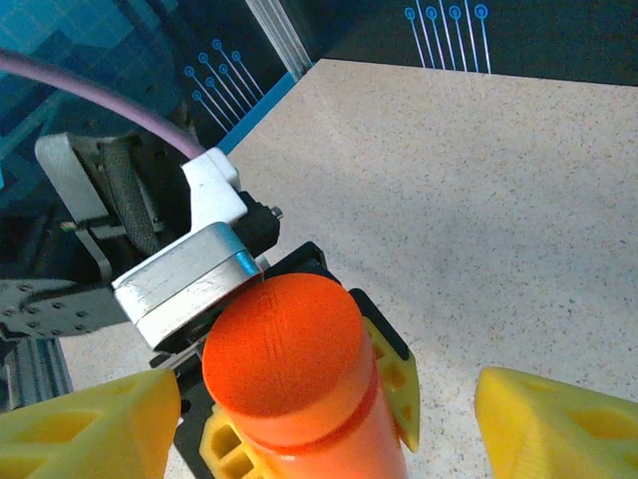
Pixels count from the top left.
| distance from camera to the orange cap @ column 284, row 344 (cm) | 10.0 |
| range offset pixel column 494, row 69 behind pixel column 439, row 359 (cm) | 16.6 |
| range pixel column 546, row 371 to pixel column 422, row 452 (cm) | 11.8 |
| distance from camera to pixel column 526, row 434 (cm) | 7.2 |
